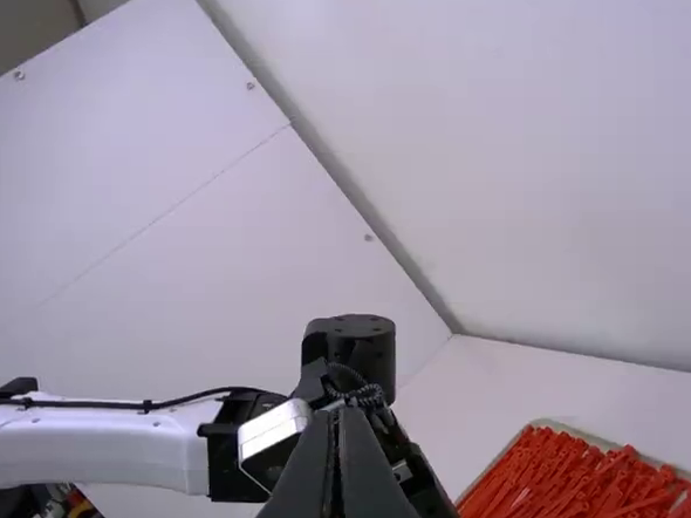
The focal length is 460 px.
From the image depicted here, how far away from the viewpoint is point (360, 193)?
3.451 ft

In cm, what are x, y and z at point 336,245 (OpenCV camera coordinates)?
(-2.0, -3.0, 102.4)

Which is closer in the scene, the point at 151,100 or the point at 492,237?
the point at 492,237

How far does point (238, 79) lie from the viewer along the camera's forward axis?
3.231ft

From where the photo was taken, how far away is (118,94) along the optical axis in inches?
35.96

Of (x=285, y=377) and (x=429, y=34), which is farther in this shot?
(x=285, y=377)

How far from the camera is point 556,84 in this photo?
48.8 centimetres

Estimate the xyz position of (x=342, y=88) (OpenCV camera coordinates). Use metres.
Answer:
(-0.005, -0.306, 0.829)

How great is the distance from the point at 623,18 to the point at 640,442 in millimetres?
442

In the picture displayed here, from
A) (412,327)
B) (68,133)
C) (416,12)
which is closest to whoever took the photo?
(416,12)

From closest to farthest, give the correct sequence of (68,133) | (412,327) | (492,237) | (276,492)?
(276,492)
(492,237)
(68,133)
(412,327)

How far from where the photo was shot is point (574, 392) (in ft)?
2.16

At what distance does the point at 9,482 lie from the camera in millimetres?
332

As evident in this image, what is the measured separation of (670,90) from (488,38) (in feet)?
0.64

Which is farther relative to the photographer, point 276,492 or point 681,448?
point 681,448

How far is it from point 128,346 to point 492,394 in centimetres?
68.7

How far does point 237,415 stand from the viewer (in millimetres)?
351

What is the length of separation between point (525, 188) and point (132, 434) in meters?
0.54

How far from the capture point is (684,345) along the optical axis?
57.0 cm

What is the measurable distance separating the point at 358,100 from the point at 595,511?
2.220ft

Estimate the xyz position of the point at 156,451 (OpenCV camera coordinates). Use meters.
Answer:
(-0.139, 0.142, 0.331)

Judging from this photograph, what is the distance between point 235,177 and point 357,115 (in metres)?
0.30

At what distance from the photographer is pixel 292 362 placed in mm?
974
